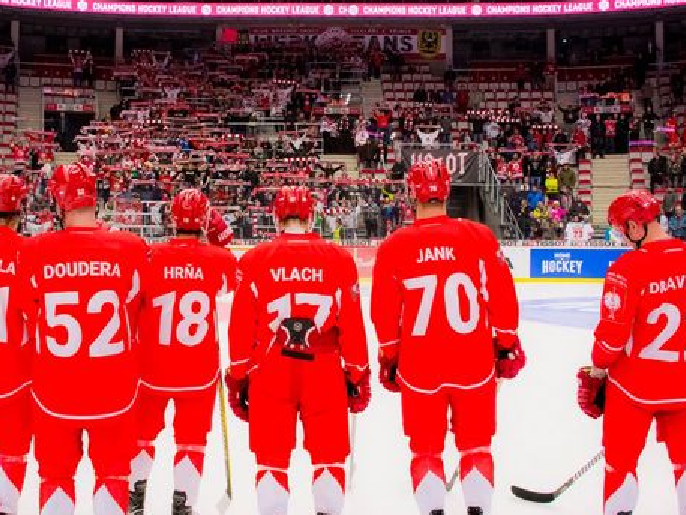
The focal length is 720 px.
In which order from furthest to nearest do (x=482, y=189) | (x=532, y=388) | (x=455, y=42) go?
1. (x=455, y=42)
2. (x=482, y=189)
3. (x=532, y=388)

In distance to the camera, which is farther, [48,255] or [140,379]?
[140,379]

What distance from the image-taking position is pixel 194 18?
2657 centimetres

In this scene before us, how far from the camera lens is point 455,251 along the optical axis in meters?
3.61

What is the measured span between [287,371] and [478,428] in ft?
3.19

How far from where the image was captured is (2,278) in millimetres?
3607

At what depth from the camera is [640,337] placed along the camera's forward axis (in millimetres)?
3717

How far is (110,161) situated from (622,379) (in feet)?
63.8

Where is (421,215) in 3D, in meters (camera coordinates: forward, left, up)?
(3.78, -0.40, 0.22)

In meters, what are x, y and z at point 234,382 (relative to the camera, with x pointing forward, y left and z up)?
(3.66, 0.55, -0.63)

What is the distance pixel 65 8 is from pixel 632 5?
2051cm

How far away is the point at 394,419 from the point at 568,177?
15.5m

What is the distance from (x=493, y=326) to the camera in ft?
12.4

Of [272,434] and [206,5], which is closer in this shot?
[272,434]

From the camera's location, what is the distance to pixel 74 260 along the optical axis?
317cm

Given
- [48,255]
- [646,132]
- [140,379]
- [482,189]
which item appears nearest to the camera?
[48,255]

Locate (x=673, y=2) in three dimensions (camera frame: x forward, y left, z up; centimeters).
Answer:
(2634, -1160, 902)

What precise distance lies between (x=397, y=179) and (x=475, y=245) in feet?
53.4

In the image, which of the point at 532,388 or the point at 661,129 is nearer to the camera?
the point at 532,388

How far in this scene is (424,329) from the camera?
3627 millimetres

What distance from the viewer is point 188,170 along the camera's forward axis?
1936cm

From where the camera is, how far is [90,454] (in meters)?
3.24

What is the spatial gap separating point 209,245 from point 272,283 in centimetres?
67
